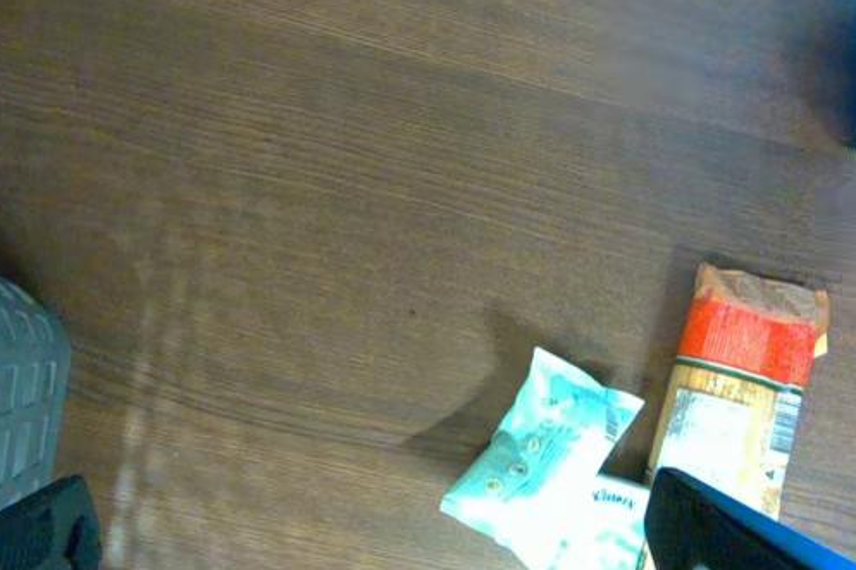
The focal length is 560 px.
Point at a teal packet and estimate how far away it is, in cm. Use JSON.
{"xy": [521, 495], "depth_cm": 33.6}
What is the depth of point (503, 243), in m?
0.386
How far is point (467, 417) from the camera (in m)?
0.377
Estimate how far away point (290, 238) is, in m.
0.378
